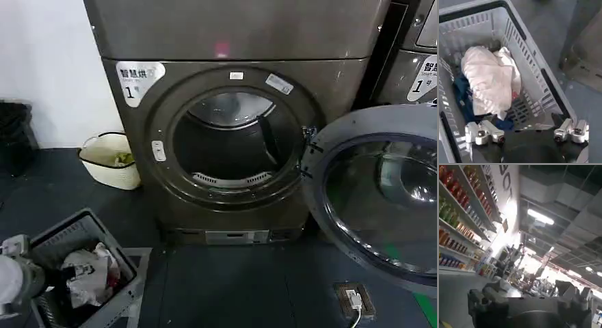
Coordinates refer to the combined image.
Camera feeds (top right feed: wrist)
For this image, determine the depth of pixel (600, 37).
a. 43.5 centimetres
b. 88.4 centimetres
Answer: a
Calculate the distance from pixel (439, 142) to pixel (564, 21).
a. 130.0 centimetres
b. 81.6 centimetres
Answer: b
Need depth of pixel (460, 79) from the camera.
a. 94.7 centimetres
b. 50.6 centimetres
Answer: b
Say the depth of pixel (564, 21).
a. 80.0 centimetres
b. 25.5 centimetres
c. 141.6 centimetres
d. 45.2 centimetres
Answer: a
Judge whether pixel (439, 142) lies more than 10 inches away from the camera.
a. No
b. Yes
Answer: b
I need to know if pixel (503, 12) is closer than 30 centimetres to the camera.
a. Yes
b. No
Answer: b
